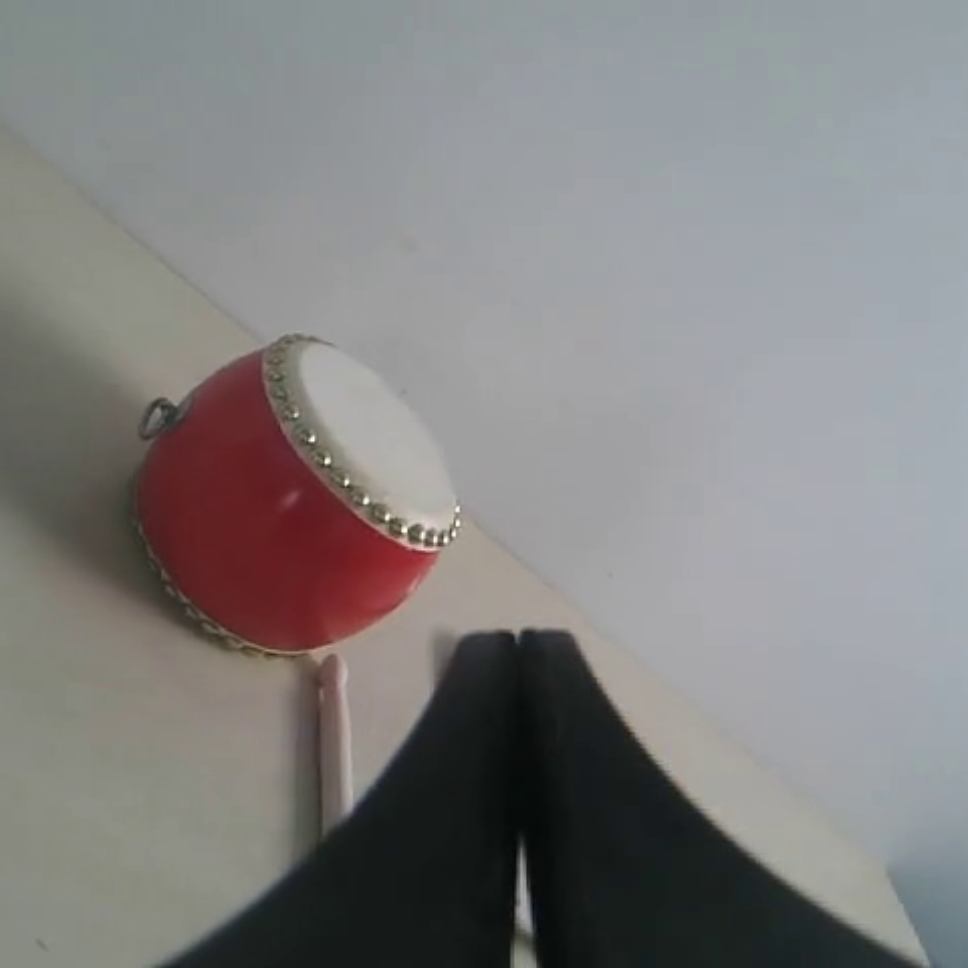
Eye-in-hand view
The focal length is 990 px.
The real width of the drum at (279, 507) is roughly 5.7 in.
